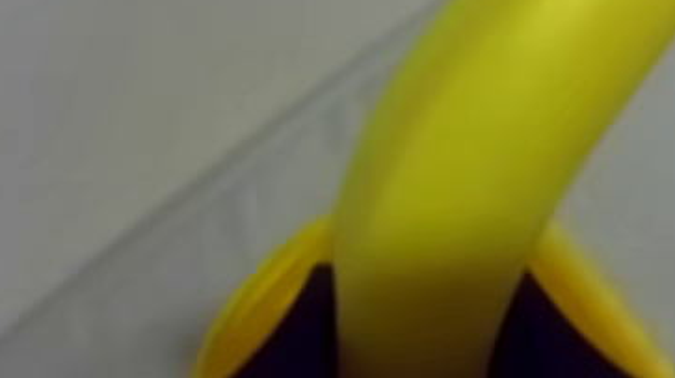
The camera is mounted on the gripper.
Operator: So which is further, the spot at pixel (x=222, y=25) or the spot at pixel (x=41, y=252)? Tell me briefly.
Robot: That's the spot at pixel (x=41, y=252).
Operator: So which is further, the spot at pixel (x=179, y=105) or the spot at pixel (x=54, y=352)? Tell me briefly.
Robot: That's the spot at pixel (x=54, y=352).
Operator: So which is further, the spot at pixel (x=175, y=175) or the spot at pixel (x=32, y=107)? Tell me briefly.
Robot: That's the spot at pixel (x=175, y=175).
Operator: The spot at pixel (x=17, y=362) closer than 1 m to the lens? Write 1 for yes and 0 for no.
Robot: 1
